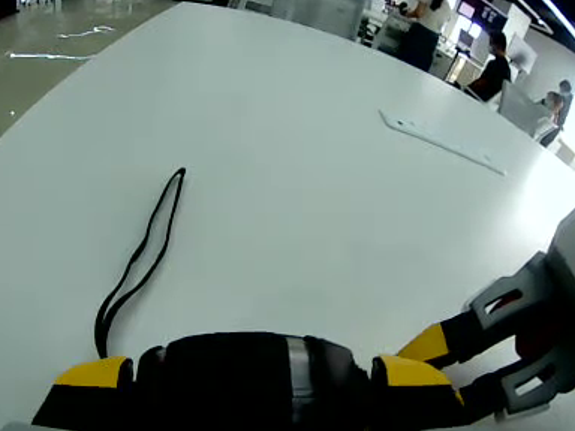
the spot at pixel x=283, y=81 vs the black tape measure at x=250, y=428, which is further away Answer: The spot at pixel x=283, y=81.
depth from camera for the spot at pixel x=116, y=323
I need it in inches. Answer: It's roughly 5.9 inches from the lens.
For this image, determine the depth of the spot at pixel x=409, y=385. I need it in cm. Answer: Around 8.5 centimeters.
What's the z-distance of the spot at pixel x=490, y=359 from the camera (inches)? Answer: Roughly 8.1 inches.
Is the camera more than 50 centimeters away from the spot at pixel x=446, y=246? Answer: No.
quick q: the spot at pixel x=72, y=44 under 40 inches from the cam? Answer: No.
